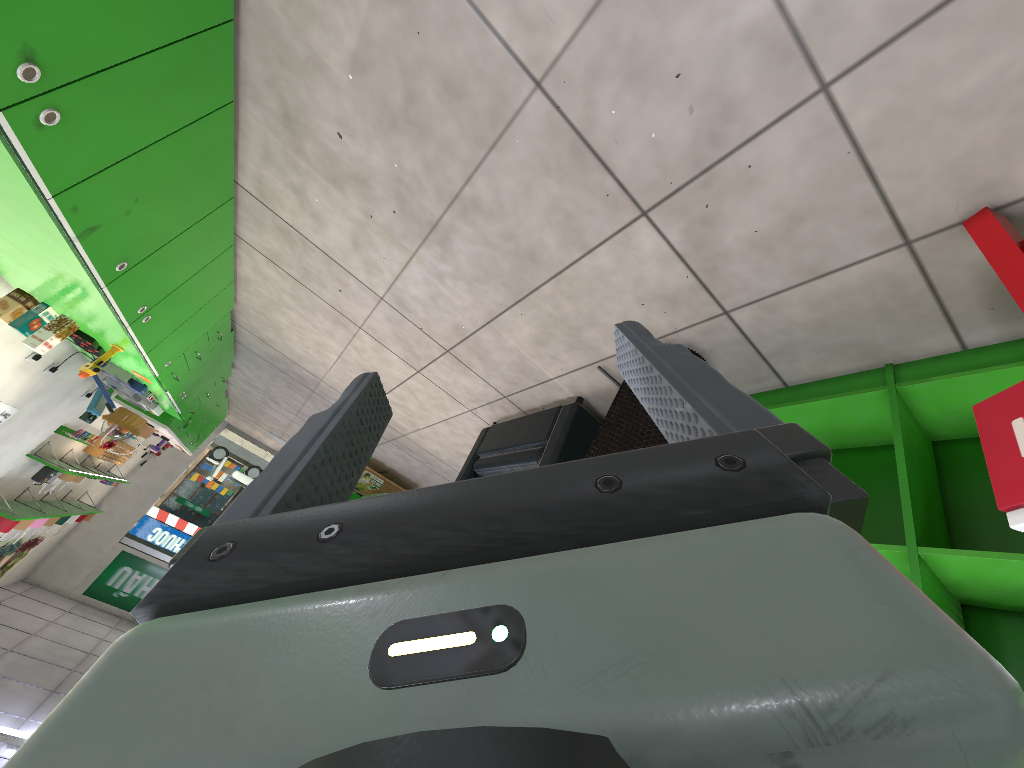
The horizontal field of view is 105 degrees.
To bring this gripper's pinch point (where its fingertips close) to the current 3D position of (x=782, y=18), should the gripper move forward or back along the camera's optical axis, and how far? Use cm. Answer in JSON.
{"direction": "forward", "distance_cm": 57.4}

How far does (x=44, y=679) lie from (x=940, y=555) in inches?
271.54

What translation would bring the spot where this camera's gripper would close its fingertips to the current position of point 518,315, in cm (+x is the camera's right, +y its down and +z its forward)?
(3.5, -30.0, 156.5)

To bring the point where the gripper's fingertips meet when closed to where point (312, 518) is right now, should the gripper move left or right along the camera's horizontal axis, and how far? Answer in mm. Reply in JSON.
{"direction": "left", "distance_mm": 32}

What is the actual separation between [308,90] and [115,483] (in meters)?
6.906

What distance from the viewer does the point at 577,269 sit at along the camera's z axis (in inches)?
56.01

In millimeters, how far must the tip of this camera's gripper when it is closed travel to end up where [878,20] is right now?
1081

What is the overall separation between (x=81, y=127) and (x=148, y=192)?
0.391m

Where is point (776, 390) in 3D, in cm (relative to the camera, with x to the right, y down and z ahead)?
(100.0, 2.5, 148.1)

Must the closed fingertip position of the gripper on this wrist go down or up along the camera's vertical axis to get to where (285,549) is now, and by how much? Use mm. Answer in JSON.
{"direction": "down", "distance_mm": 35}

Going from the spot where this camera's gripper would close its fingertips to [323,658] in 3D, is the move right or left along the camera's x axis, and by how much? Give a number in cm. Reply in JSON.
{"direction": "left", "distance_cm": 1.7}

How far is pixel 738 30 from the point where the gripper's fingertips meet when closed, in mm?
1046

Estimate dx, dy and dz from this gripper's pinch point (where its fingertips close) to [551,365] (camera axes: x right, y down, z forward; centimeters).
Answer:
(20.2, -8.6, 175.9)

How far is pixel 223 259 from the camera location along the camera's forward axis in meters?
2.210

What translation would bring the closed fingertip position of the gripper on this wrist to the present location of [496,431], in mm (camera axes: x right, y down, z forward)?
(-92, 307, 2297)

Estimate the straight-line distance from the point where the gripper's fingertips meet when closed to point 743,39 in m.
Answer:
1.049

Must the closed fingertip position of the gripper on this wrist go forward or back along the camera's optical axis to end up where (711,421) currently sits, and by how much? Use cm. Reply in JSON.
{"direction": "back", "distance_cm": 8.9}

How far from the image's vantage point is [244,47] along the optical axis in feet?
4.146

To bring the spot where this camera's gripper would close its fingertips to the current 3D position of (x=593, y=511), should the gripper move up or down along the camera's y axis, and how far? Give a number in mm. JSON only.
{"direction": "down", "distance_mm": 27}

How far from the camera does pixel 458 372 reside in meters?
2.381
